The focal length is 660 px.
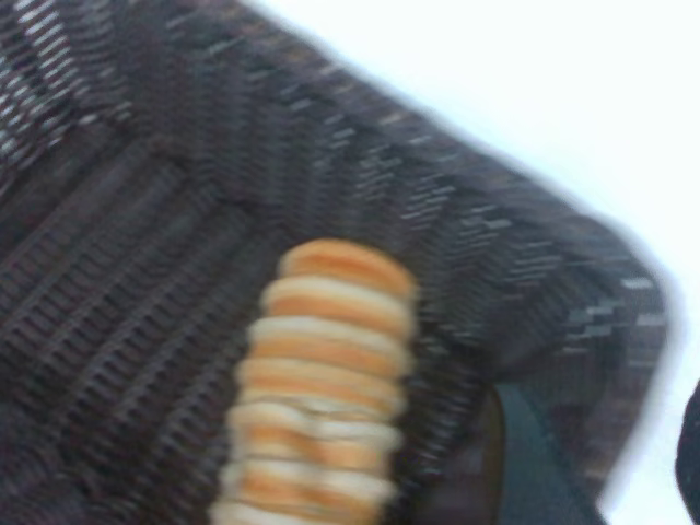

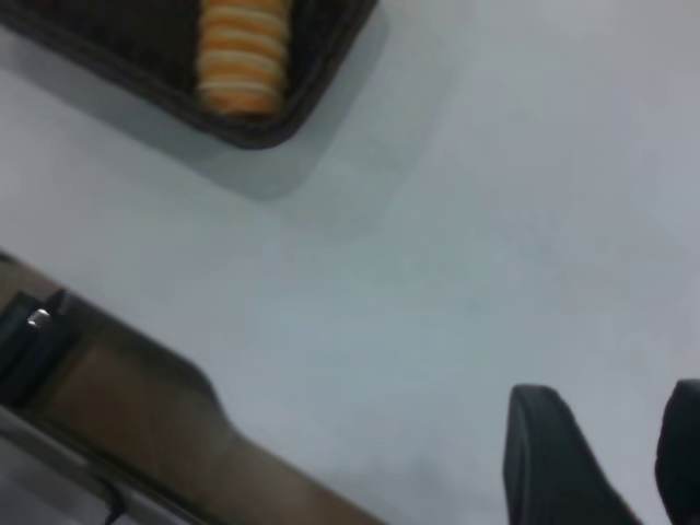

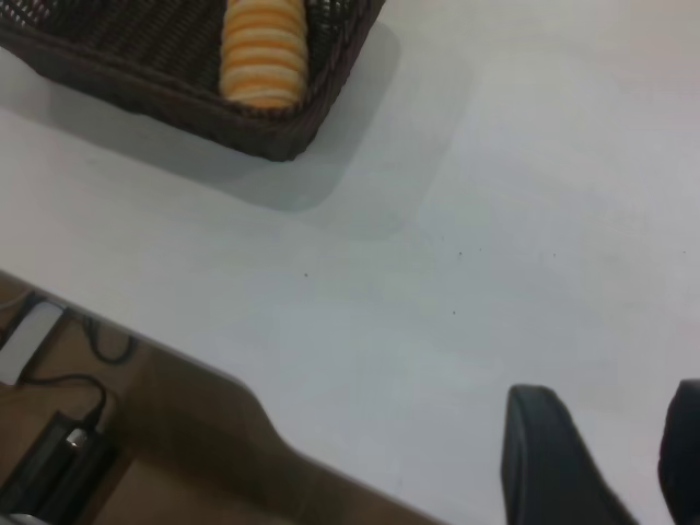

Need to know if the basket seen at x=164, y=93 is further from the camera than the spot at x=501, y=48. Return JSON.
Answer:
{"estimate": false}
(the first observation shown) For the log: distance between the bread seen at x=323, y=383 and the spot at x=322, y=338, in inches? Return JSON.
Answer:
{"estimate_in": 0.6}
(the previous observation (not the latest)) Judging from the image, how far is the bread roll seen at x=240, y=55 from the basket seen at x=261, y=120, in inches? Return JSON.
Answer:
{"estimate_in": 2.9}
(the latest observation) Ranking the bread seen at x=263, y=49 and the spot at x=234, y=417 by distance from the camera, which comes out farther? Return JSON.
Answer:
{"estimate": "spot at x=234, y=417"}
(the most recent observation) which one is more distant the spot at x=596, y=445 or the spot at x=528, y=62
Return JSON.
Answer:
{"estimate": "spot at x=528, y=62"}
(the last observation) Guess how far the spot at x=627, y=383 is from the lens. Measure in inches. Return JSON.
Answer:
{"estimate_in": 16.8}
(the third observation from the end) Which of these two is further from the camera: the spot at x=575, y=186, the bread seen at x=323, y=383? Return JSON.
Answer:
{"estimate": "spot at x=575, y=186"}
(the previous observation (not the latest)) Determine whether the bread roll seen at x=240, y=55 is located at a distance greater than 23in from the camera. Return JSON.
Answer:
{"estimate": false}
